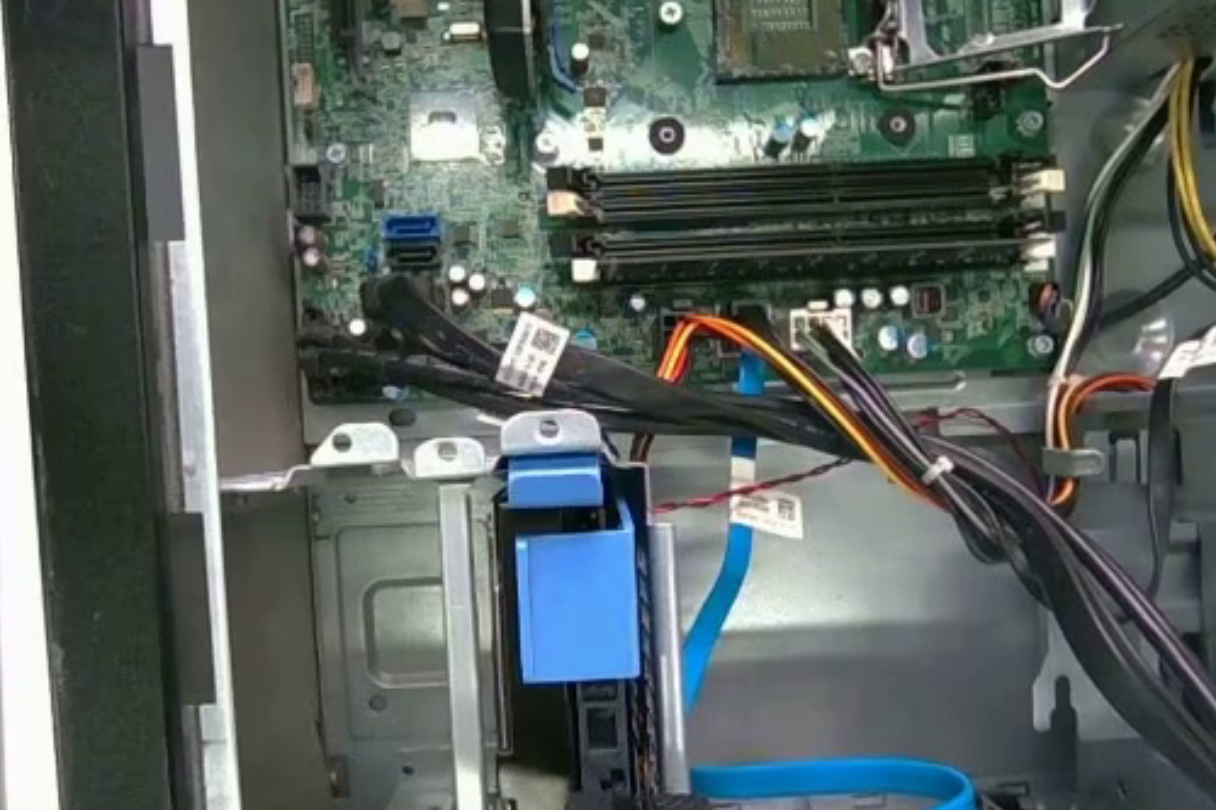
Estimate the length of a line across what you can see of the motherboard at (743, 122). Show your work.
Real size ≈ 24.5 cm
Edges: (290, 122), (1046, 122)
Size in the image = 1046 - 290 = 756 px
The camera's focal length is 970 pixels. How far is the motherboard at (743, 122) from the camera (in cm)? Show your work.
Distance = focal length * real size / size in the image = 970 * 24.5 / 756 = 31.4 cm
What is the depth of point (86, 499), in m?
0.152
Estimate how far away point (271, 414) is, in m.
0.276
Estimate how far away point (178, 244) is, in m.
0.158
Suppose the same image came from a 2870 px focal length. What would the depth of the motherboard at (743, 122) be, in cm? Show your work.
Distance = focal length * real size / size in the image = 2870 * 24.5 / 756 = 93.0 cm
